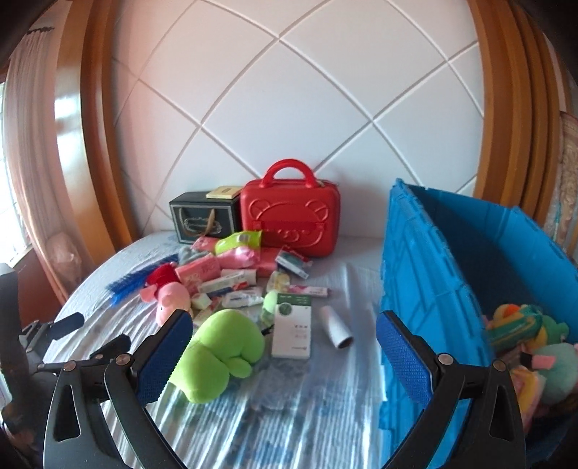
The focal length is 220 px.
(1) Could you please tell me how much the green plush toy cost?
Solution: Can't tell from the photo
(2) What's the 3D distance the point at (160, 114) to the point at (189, 112)? [m]
Solution: approx. 0.140 metres
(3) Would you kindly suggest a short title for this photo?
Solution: Sorting Toys and Trinkets
(4) Estimate the distance from the camera to the point at (266, 328). [m]
Solution: approx. 0.480 metres
(5) Which object, the point at (104, 254) or the point at (242, 68), has more distance to the camera?
Solution: the point at (104, 254)
(6) Which lies at the greater depth: the blue crate at (434, 275) or the point at (160, 114)?
Solution: the point at (160, 114)
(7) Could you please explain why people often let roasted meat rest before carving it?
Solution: Resting helps the meat keep its juices when it is cut.
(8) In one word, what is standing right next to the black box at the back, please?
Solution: Case
